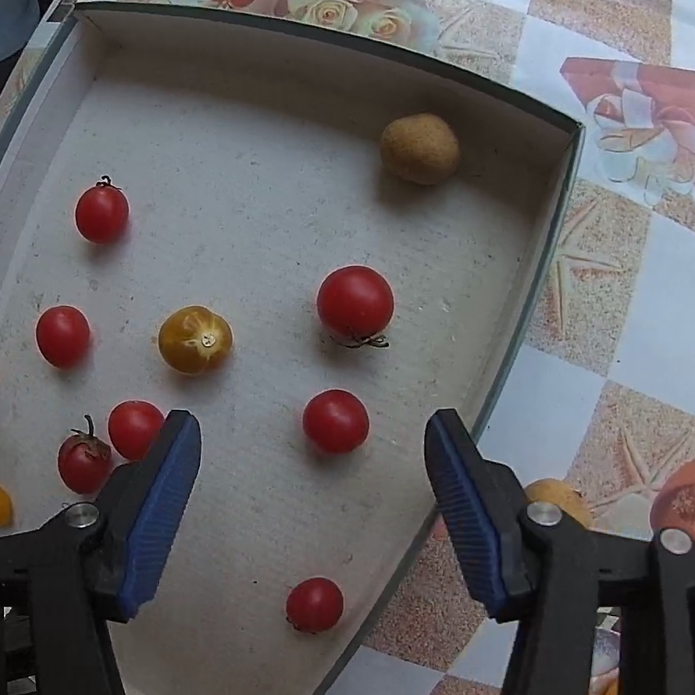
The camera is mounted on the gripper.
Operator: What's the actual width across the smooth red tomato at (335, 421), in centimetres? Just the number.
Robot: 2.0
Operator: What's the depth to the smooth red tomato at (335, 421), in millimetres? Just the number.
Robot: 140
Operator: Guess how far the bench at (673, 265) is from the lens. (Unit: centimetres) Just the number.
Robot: 13.6
